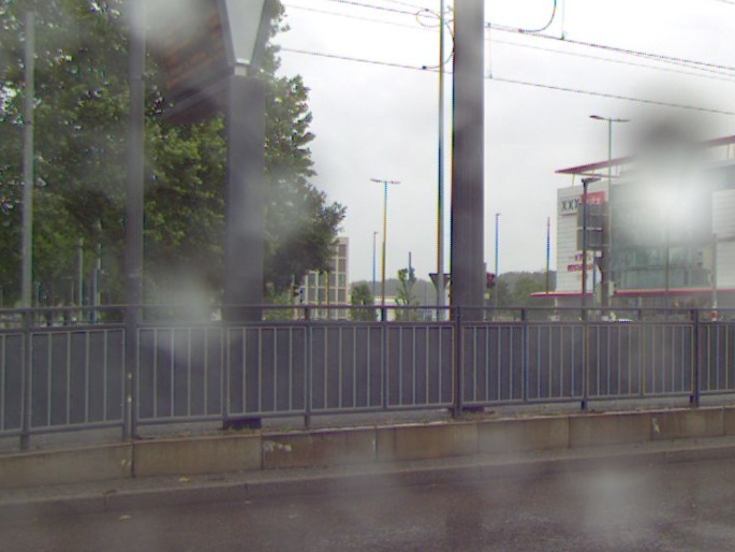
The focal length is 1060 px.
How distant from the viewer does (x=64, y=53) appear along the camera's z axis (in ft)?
121

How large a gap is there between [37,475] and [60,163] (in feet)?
102

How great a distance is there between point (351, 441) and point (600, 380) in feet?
8.94

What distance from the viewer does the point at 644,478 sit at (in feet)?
32.3

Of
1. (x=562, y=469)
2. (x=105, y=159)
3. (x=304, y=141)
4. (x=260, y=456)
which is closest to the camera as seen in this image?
(x=260, y=456)

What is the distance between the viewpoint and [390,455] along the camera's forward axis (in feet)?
28.3

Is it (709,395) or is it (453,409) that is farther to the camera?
(709,395)

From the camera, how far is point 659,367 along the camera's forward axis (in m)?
10.3

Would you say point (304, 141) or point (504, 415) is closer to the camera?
point (504, 415)

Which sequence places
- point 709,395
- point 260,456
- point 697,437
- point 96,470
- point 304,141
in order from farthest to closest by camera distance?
1. point 304,141
2. point 709,395
3. point 697,437
4. point 260,456
5. point 96,470

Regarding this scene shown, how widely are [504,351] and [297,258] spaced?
48.6m

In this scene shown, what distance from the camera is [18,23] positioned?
7684 millimetres

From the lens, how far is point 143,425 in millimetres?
8178

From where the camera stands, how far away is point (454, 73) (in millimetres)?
9844

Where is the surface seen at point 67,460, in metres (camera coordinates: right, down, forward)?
(-2.10, 1.25, 7.57)

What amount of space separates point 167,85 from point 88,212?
29.3 m

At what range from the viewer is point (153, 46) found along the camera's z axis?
9844 mm

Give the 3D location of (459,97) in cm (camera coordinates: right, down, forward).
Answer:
(87, -160, 982)

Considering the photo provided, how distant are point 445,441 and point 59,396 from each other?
3195 mm

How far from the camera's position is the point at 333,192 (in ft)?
201

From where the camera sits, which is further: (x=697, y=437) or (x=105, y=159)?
(x=105, y=159)

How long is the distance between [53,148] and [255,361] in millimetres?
31662

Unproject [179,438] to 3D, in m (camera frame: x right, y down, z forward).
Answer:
(-1.38, 1.17, 7.96)
